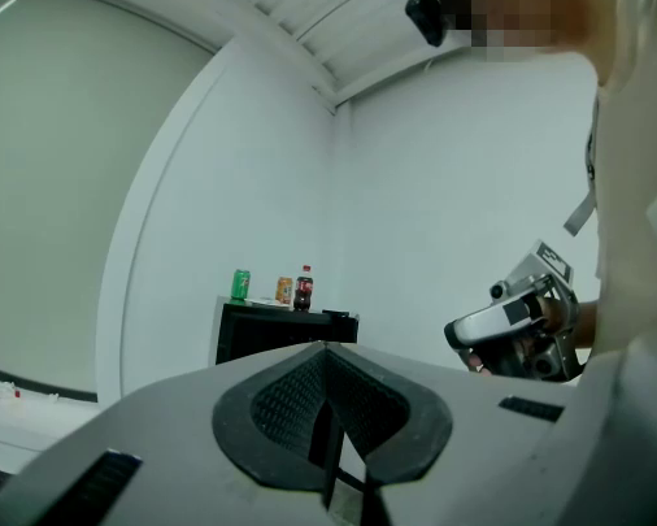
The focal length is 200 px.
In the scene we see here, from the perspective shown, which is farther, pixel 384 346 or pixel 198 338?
pixel 384 346

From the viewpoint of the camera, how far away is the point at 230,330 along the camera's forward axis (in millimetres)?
450

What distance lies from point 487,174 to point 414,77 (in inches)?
42.89

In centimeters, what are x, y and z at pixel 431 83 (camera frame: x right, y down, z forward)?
(76.9, -128.2, 100.8)

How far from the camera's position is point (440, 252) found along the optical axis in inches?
33.36

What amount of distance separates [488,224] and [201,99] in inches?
56.85

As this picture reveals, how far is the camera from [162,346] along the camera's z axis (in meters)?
0.576

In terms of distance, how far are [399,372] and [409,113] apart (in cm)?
155.7

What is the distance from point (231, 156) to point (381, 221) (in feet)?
2.780

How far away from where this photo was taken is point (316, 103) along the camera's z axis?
50.26 inches

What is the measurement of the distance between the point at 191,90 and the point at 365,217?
1.130 metres

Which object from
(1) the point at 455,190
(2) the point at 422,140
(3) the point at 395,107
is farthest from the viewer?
(3) the point at 395,107

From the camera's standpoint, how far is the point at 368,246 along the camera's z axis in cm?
107.4

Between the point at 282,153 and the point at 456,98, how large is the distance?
1186 mm

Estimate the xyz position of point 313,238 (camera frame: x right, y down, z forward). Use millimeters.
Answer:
(-92, -153, 1205)

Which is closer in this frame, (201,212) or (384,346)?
(201,212)

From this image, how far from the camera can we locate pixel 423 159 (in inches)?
38.25

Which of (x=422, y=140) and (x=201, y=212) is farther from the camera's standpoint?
(x=422, y=140)

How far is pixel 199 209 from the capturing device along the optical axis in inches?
27.61

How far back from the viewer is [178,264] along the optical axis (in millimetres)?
642

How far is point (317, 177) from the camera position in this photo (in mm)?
1252

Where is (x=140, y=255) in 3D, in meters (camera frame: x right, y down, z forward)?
(-0.671, -0.018, 0.535)

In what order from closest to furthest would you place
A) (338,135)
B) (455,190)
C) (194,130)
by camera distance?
(194,130), (455,190), (338,135)
